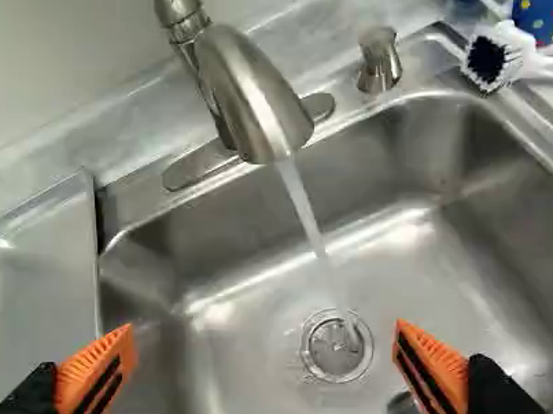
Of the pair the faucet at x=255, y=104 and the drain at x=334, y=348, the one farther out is the drain.
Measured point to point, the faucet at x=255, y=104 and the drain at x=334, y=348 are 41.4 cm apart.
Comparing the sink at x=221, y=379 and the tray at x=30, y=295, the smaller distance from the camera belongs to the tray.
